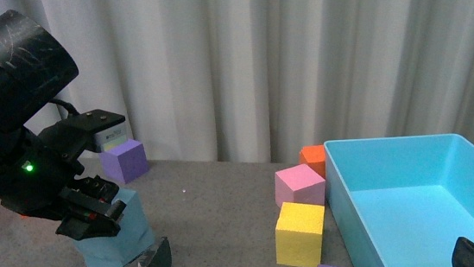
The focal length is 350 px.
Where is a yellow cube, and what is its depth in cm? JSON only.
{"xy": [300, 225], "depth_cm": 43.3}
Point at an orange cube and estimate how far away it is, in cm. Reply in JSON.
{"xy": [312, 155], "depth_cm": 60.8}
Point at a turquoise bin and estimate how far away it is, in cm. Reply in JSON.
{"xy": [406, 195], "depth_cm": 60.0}
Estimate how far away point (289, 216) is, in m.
0.447
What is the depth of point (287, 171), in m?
0.558
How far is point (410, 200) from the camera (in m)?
0.589
